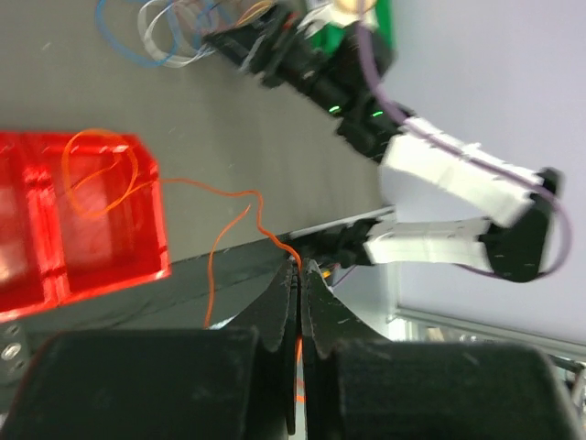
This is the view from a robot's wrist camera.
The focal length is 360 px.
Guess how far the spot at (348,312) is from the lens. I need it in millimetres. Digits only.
89
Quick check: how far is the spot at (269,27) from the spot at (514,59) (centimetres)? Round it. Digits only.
57
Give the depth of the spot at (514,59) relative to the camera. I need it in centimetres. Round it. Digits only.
73
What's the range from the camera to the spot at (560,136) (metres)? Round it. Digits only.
0.70
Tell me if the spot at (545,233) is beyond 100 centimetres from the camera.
No
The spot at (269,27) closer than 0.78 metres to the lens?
Yes
